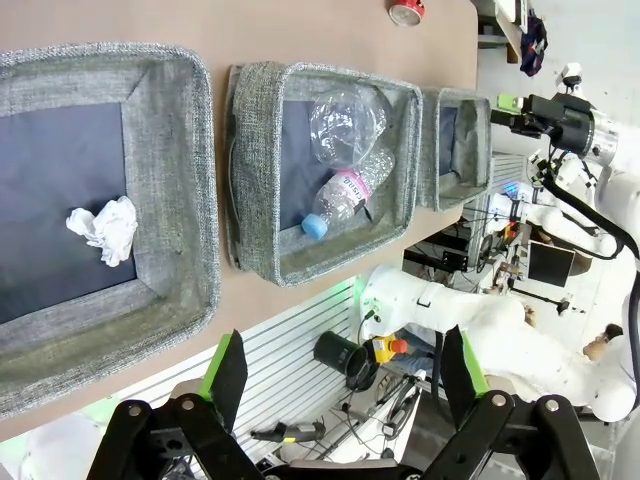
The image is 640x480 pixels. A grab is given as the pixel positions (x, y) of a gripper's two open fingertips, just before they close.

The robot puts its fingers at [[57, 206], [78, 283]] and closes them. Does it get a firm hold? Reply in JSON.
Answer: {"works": false, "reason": "slips"}

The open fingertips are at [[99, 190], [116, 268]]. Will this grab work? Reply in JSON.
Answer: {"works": true}

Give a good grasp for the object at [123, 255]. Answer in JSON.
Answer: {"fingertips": [[98, 192], [112, 269]]}

